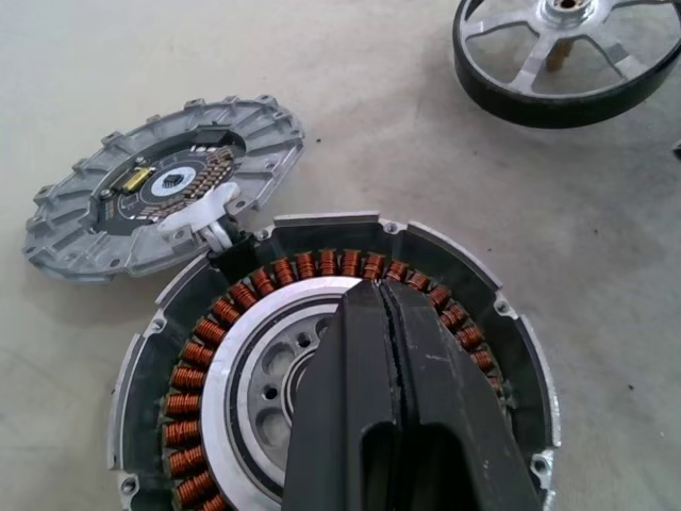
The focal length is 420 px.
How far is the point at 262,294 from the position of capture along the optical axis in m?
0.11

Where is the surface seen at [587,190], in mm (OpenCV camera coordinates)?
(89, -24, 152)

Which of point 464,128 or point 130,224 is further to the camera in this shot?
point 464,128

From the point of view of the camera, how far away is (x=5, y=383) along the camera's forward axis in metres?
0.13

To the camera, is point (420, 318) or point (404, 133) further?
point (404, 133)

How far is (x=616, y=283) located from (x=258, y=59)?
17.4 centimetres

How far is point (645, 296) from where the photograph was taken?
13.1cm

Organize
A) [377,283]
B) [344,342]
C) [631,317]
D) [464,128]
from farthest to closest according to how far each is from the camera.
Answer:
1. [464,128]
2. [631,317]
3. [377,283]
4. [344,342]

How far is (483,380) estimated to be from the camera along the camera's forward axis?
0.07 metres

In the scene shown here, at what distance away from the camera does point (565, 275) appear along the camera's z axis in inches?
5.41

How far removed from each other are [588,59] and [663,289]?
0.10 m

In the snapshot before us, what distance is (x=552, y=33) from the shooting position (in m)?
0.15

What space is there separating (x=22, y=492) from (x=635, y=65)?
22.6cm

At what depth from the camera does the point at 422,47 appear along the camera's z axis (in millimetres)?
192

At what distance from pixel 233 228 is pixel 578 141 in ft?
0.45

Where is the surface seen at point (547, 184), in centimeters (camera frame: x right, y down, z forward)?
(7.6, -2.7, 15.5)

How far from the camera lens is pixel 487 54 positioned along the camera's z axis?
183mm

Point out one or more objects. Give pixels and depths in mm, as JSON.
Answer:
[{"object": "motor housing", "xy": [212, 352], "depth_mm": 107}]
